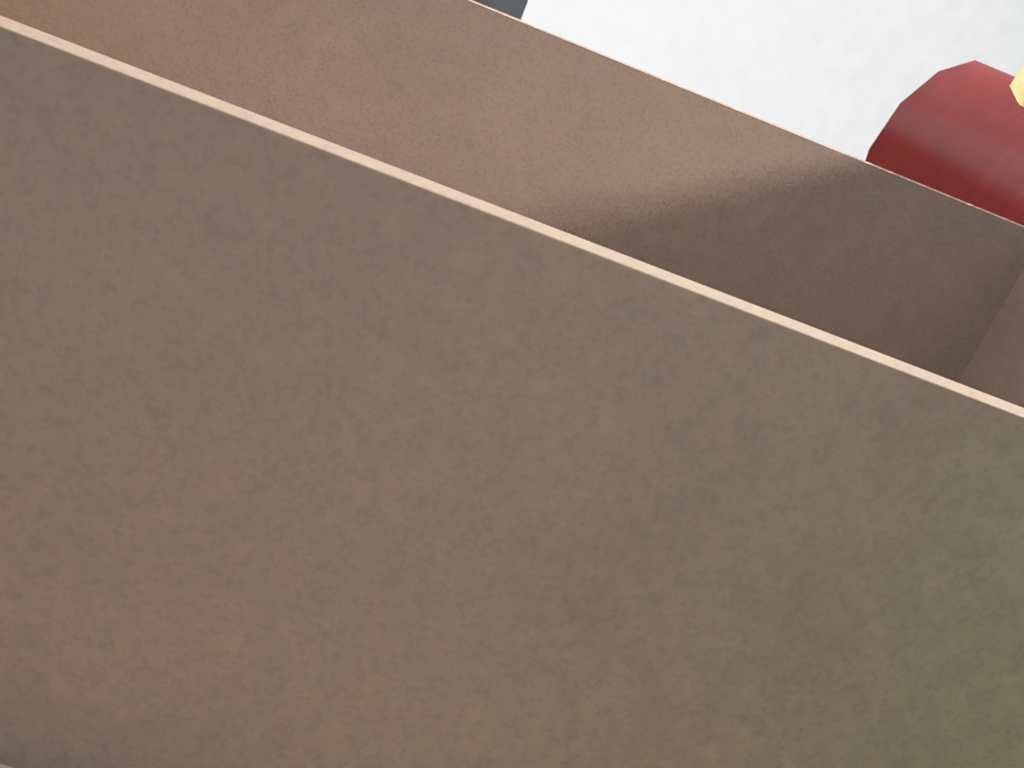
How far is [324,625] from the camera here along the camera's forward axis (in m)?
0.196

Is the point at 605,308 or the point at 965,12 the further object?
the point at 965,12

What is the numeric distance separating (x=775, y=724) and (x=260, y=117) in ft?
0.420

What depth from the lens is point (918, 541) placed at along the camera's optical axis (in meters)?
0.190

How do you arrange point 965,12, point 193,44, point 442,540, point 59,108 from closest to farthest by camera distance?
1. point 59,108
2. point 442,540
3. point 193,44
4. point 965,12

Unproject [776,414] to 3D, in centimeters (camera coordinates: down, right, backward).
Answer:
(0.5, 4.0, -18.1)

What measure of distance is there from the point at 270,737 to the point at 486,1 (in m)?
0.697

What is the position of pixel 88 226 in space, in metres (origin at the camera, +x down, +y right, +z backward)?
(-0.022, -0.059, -0.170)

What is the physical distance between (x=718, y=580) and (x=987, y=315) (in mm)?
296

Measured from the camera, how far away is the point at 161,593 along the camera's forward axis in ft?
0.634

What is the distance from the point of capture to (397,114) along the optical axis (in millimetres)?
416

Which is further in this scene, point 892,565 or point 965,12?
point 965,12

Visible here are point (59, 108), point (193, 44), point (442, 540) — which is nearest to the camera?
point (59, 108)

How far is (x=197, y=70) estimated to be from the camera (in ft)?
1.346

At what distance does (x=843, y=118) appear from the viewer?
3.358 metres

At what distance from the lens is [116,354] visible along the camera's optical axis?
177mm

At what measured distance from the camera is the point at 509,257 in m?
0.172

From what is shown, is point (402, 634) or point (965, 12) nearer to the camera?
point (402, 634)

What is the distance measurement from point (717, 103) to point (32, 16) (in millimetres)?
232

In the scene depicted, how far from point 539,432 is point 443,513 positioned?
0.020m

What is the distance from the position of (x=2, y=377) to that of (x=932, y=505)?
0.465 feet

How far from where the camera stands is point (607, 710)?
20.2cm

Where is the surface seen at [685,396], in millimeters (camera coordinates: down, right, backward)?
(2, 26, -180)
